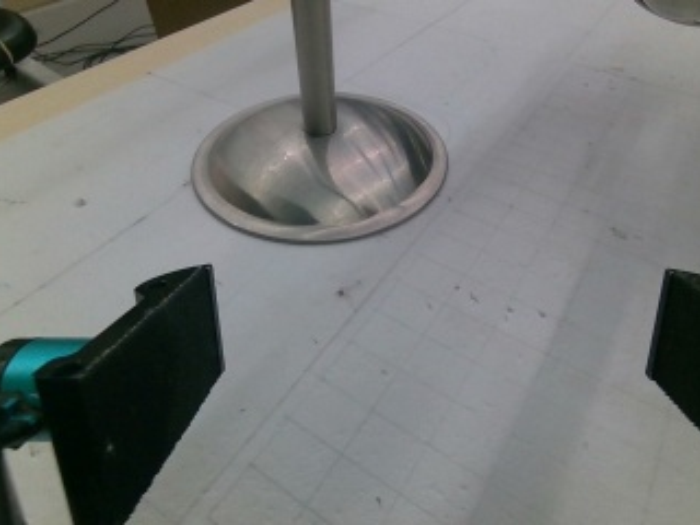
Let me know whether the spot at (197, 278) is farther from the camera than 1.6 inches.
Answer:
yes
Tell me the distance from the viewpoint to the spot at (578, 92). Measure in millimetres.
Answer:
354 millimetres or so.
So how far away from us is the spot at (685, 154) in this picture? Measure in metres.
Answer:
Roughly 0.293 metres from the viewpoint.
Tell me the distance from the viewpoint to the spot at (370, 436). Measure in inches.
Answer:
Looks like 6.7 inches.
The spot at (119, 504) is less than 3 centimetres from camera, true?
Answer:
no
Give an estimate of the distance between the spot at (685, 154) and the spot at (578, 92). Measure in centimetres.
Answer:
That's roughly 9.6 centimetres.
